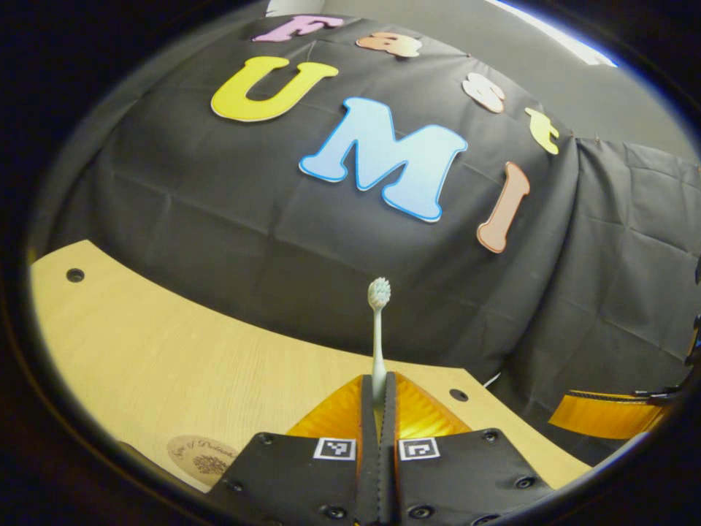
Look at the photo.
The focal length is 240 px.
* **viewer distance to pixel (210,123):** 486 mm
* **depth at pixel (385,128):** 566 mm
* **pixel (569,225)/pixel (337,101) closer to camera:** Pixel (337,101)
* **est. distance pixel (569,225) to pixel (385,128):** 860 mm
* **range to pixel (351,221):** 604 mm
